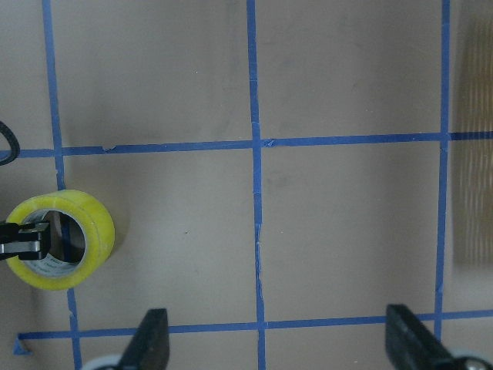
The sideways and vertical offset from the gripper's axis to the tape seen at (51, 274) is 24.4 centimetres left and 7.6 centimetres down.
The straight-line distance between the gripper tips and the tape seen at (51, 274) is 36.0 centimetres.
